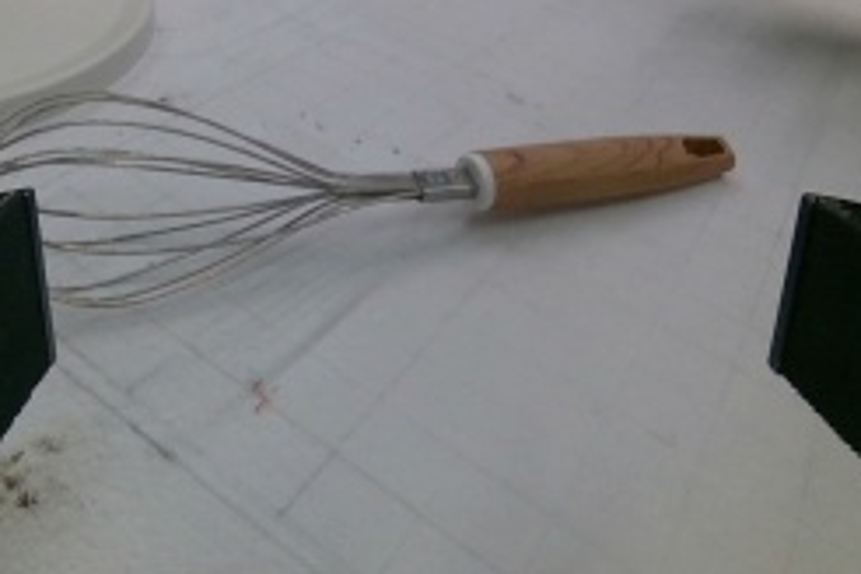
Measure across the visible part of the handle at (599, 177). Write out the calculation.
True size ≈ 2.0 cm
Opposite edges: (596, 142), (602, 197)
Apparent size = √((602 - 596)² + (197 - 142)²) = 55 px
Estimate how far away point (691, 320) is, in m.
0.231
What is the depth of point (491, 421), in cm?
19.0
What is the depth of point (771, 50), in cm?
41.5
